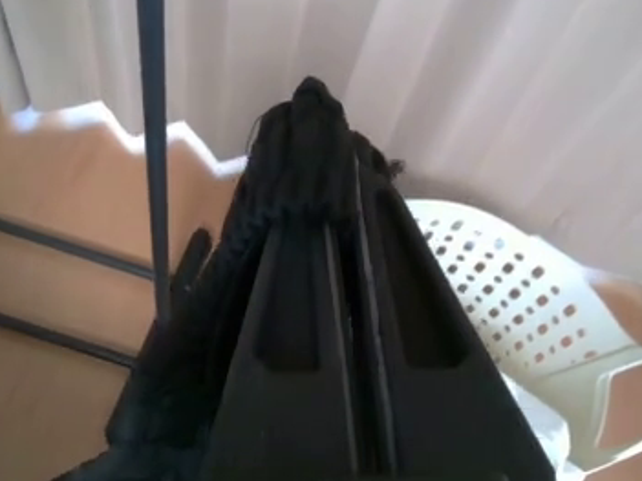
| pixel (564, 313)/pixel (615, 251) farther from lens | pixel (615, 251) |
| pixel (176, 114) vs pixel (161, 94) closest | pixel (161, 94) |
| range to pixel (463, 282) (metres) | 0.992 |
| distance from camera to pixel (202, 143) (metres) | 1.215 |
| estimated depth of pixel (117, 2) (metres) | 0.915 |
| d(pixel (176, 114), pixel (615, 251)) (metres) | 0.905 |
